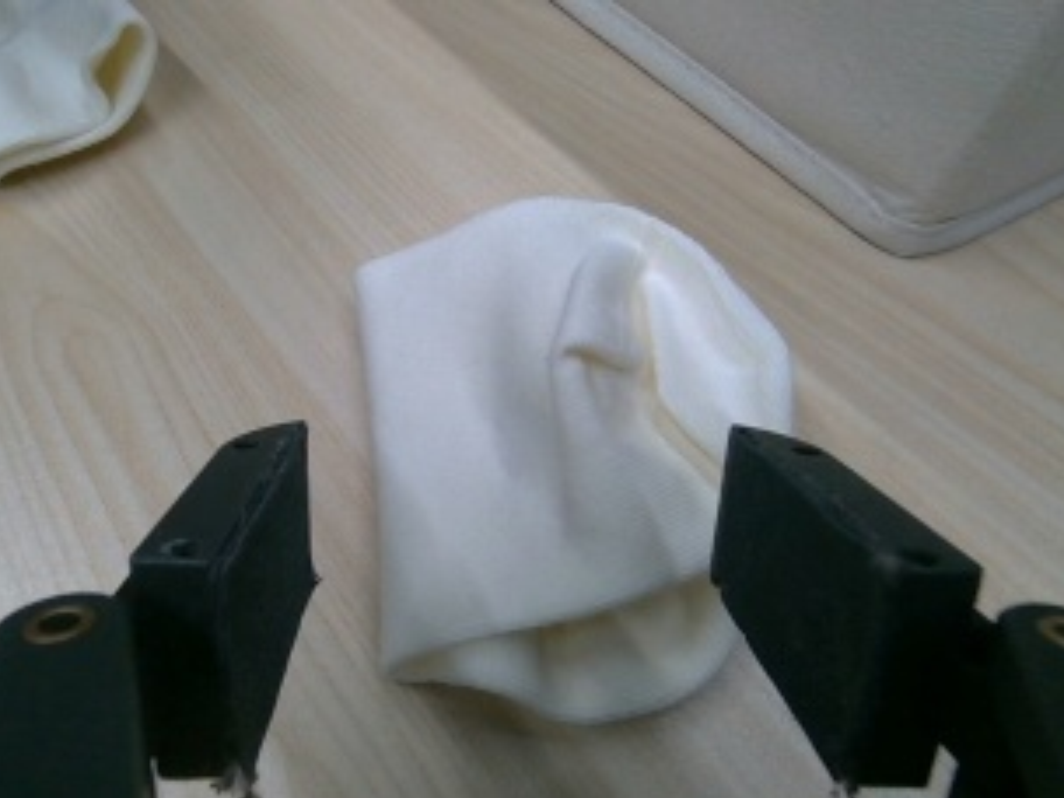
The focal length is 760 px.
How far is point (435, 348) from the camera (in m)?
0.149
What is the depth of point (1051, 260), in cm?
17.2
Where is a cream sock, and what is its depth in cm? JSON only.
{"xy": [554, 509], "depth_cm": 12.3}
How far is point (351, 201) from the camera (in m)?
0.190
